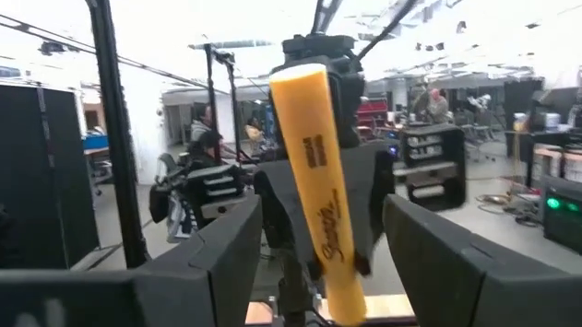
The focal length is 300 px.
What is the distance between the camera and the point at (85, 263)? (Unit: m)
3.05

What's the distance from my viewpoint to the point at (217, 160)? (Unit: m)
2.30

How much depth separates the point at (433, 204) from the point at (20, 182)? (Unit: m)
2.13

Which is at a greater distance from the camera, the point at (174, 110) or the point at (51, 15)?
point at (174, 110)

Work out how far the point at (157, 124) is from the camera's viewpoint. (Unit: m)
4.93

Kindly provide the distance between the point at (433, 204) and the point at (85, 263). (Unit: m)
3.75

